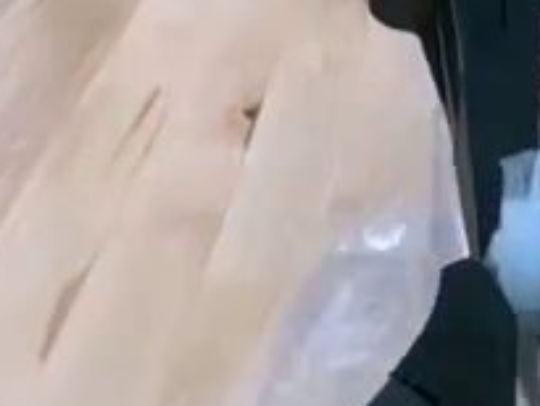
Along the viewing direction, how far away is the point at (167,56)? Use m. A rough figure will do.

Roughly 0.46 m

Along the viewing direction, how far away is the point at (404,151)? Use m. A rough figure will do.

Roughly 0.39 m

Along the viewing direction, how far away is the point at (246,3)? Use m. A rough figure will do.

Roughly 0.50 m

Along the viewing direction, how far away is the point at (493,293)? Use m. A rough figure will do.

Roughly 0.09 m

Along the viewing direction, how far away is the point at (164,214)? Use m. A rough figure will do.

Roughly 0.37 m

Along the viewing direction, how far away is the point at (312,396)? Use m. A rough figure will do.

Roughly 0.30 m

